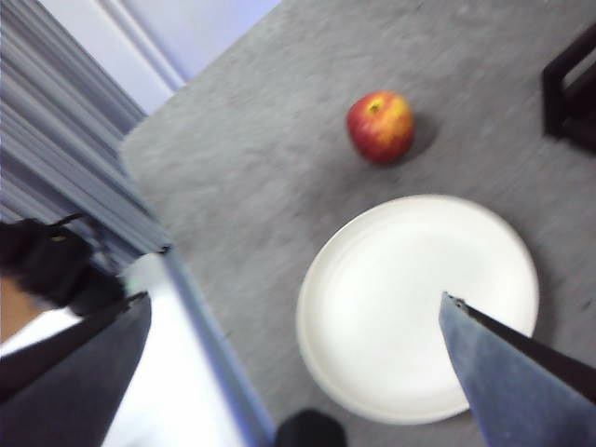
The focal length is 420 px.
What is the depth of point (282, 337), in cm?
42.1
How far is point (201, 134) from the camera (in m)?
0.70
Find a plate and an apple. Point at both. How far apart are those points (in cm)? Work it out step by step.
Plate: pixel (373, 349), depth: about 37.2 cm
Apple: pixel (379, 120), depth: about 44.1 cm
Difference across the image: about 22.0 cm
Depth difference = 44.1 - 37.2 = 6.9 cm
Total distance = sqrt(difference across the image^2 + depth difference^2) = sqrt(22.0^2 + 6.9^2) = 23.1 cm
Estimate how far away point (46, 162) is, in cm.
136.5
